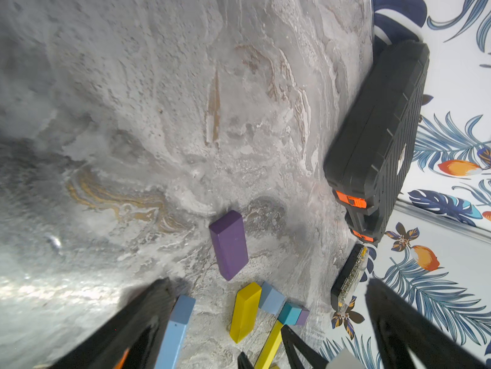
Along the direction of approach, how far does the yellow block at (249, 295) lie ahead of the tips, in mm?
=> 96mm
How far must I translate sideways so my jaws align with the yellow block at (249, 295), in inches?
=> 0.9in left
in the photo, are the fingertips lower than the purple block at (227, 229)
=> yep
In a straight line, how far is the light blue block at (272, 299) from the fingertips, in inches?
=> 9.2in
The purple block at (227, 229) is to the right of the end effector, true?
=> nope
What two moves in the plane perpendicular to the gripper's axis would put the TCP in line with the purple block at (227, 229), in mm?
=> 37mm left and 35mm down
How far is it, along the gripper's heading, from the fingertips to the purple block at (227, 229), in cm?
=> 8.0cm
